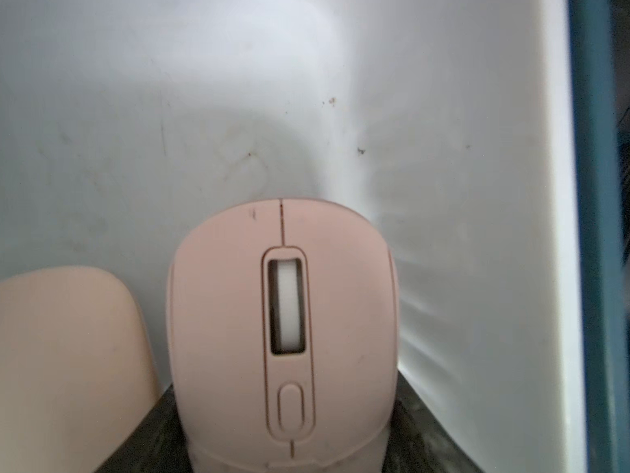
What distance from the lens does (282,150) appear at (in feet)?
0.31

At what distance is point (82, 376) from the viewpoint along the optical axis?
6.8 cm

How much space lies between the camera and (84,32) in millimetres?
71

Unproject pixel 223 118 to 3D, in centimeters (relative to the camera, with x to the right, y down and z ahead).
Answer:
(-3.0, -3.7, 8.7)

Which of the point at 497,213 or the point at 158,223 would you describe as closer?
the point at 497,213

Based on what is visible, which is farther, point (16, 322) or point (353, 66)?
point (353, 66)

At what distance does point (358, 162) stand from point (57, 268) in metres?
0.10

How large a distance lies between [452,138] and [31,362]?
0.12 metres

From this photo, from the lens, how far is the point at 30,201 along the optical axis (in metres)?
0.07

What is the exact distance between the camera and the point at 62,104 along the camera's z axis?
0.237 ft

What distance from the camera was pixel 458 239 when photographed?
7.5 cm

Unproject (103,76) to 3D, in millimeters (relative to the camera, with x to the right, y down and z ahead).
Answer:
(-63, -45, 74)

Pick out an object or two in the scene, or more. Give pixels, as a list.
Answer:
- pink mouse (281, 328)

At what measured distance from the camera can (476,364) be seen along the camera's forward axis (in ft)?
0.26

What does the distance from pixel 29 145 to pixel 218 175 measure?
5.4cm

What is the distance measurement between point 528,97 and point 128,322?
0.344 feet

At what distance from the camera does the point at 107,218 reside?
0.267ft
